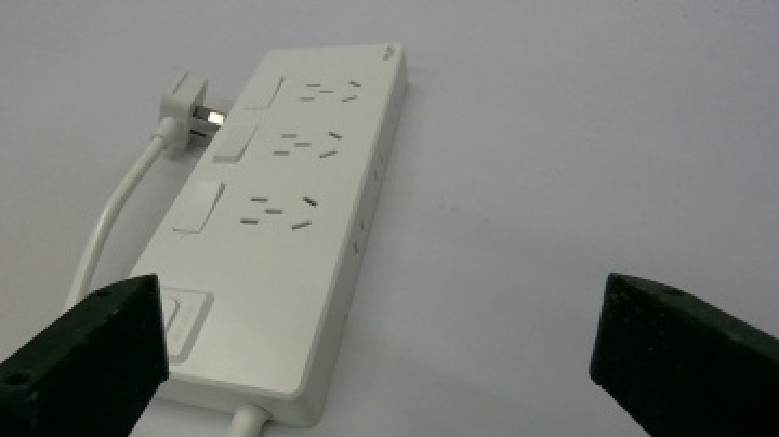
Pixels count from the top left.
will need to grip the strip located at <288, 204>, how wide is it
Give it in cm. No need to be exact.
9 centimetres
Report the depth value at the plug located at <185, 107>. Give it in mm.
Estimated at 253 millimetres.
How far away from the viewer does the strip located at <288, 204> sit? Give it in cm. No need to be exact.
Looks like 20 centimetres.
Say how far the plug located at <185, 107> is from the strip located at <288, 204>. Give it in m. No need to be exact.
About 0.10 metres.
